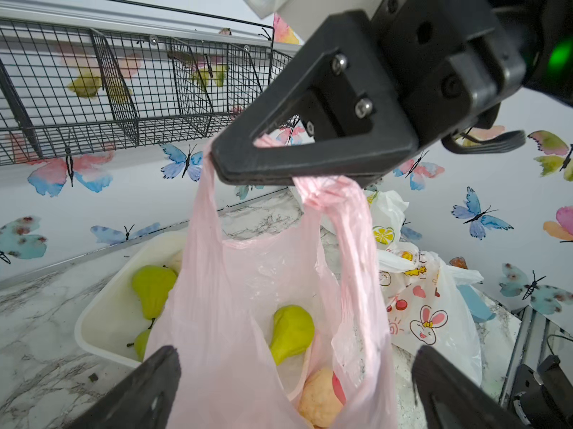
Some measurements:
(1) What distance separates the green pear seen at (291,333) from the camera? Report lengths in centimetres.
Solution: 38.5
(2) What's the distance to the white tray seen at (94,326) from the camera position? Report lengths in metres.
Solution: 0.395
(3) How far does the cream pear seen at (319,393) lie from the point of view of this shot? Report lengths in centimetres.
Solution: 33.8
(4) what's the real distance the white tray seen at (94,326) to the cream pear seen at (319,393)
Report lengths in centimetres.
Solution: 36.7
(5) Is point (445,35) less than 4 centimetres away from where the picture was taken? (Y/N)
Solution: N.
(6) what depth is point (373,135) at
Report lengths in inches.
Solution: 3.7
